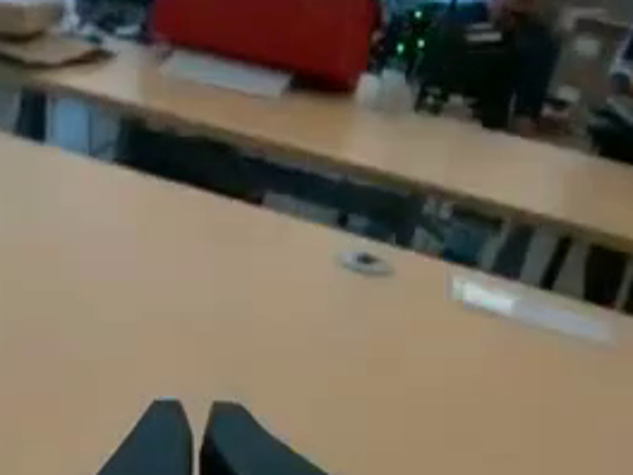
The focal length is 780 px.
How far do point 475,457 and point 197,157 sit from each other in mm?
1246

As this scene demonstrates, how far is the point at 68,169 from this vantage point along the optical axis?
1090 millimetres

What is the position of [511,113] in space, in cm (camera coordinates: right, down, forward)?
(56.4, -36.4, 258.0)

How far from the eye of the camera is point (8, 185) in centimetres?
96.6

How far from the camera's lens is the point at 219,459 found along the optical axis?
85 mm

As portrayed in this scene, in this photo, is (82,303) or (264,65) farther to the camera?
(264,65)

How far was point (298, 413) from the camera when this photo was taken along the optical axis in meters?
0.641

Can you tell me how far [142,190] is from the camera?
1.078 m

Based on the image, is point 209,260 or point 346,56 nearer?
point 209,260

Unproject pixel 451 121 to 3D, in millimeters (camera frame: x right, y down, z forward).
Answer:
(323, -287, 2122)

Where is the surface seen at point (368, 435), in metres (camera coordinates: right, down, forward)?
(0.039, 0.158, 0.640)

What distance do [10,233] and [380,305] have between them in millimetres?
420

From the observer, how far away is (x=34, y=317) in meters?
0.664

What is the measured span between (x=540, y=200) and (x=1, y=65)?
1.094m

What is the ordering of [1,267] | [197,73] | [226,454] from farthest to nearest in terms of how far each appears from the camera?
[197,73], [1,267], [226,454]

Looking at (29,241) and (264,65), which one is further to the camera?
(264,65)

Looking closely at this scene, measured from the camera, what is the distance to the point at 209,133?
1518 mm

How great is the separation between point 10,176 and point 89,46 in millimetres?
925

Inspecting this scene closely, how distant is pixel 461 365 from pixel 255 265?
0.255m

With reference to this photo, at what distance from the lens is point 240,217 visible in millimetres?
1077

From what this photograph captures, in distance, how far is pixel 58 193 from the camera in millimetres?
983

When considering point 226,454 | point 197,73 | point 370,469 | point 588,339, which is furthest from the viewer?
point 197,73

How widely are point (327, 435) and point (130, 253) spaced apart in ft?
1.153
